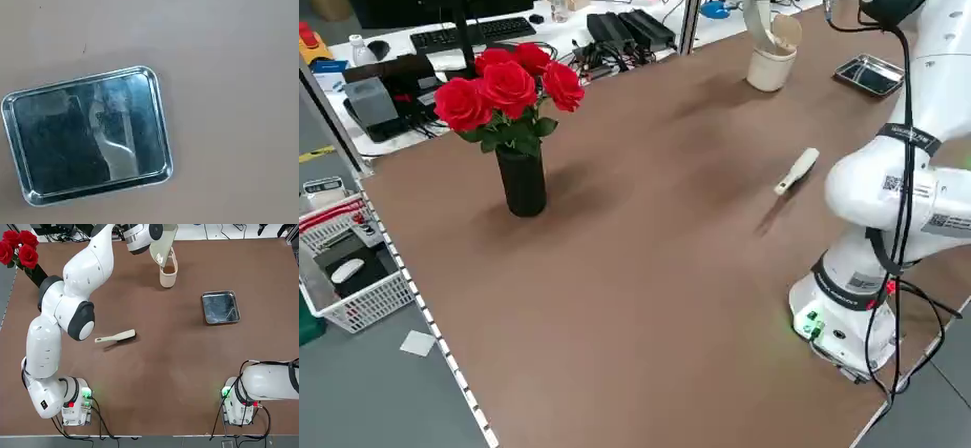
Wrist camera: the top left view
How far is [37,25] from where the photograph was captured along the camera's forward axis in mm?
586

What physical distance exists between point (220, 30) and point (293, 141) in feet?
0.761

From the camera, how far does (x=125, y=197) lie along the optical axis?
0.638 metres

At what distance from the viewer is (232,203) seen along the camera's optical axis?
0.654m

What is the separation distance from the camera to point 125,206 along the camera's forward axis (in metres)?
0.640

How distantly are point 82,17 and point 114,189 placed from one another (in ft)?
0.978

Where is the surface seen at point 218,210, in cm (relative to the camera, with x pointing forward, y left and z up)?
(65.4, -12.4, -17.8)

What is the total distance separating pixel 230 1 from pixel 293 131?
9.86 inches

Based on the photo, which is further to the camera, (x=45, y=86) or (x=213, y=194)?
(x=213, y=194)

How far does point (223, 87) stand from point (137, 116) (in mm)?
155

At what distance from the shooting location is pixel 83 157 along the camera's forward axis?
612mm

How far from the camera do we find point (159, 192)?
0.641 m

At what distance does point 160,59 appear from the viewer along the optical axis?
0.610 metres

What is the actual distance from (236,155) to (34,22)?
414mm

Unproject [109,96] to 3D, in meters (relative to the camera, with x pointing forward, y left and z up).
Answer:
(0.602, 0.068, 0.026)

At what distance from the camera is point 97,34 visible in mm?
596

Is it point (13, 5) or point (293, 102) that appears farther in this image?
point (293, 102)

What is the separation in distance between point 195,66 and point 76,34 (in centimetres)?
20.7

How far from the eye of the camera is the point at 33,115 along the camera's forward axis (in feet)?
1.950

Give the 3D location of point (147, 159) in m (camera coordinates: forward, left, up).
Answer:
(0.623, 0.004, -0.083)

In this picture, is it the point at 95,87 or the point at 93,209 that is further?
the point at 93,209
